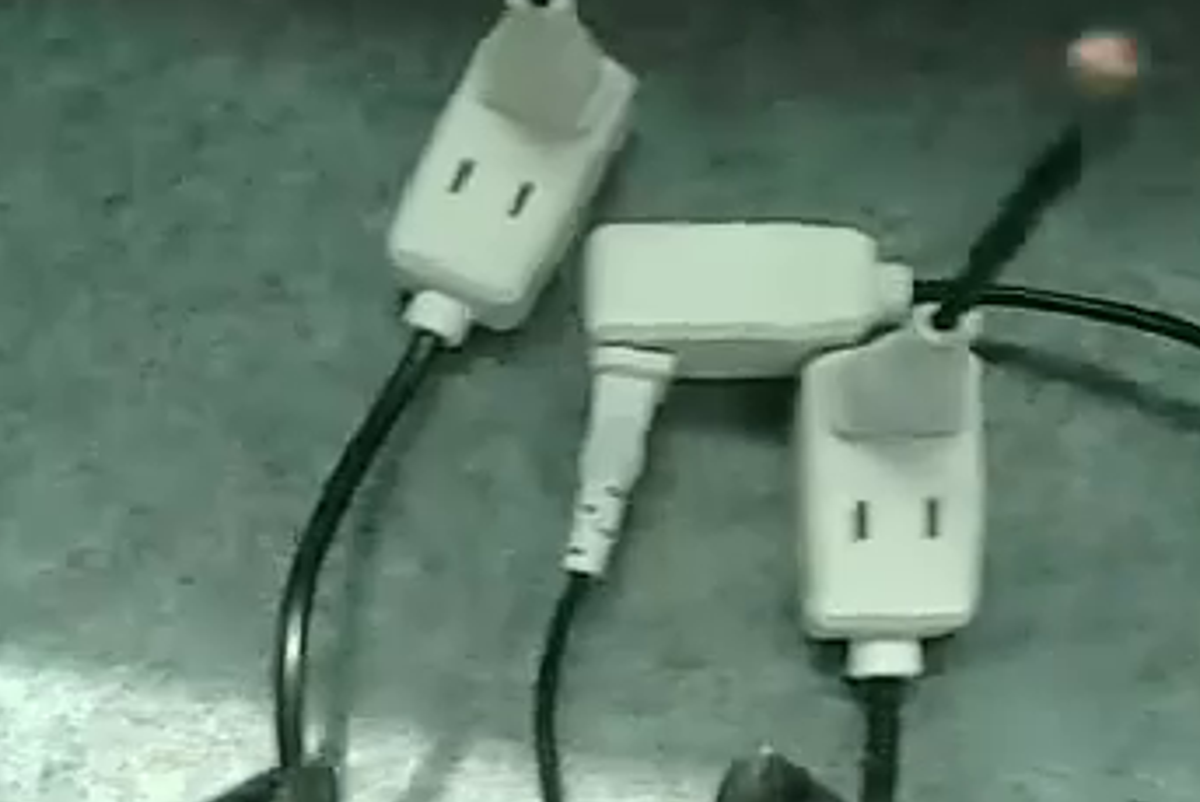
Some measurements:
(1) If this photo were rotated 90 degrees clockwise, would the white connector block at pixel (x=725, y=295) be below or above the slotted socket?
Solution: below
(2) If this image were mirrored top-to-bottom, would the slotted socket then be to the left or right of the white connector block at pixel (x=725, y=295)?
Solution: left
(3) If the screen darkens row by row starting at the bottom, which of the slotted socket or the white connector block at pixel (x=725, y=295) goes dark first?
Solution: the white connector block
